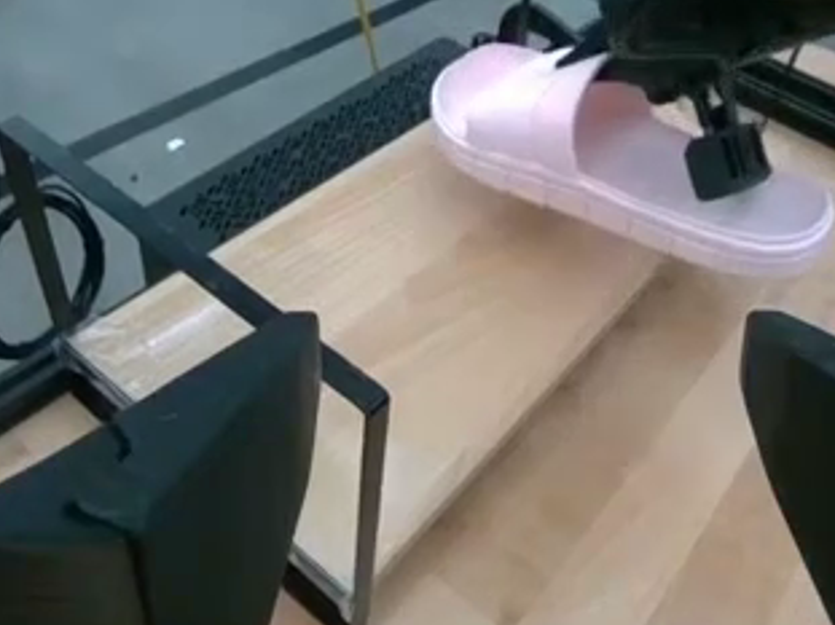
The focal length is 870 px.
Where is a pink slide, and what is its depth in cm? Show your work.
Pixel: (554, 132)
Edges: (439, 81), (830, 229)
Size in the image = √((830 − 439)² + (229 − 81)²) = 418 px
Physical size ≈ 23.9 cm
Distance = focal length × physical size / size in the image = 870 × 23.9 / 418 = 49.7 cm
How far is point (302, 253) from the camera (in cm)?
49.9
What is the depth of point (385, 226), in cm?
52.8
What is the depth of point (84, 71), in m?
2.122
